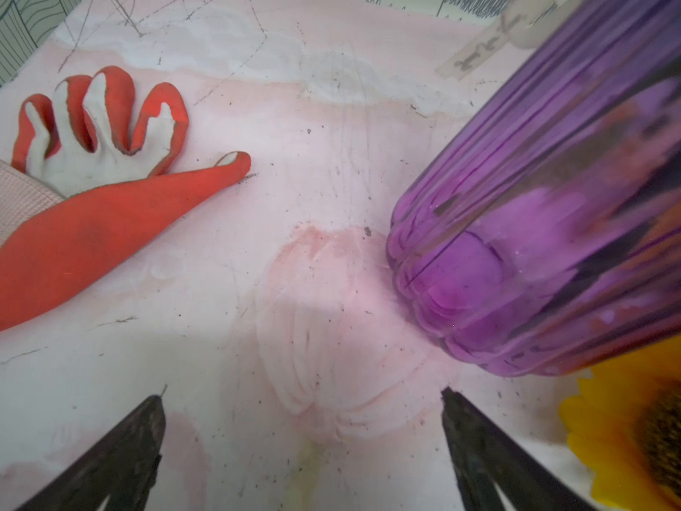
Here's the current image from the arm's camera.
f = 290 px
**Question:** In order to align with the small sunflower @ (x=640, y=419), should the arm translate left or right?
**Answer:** right

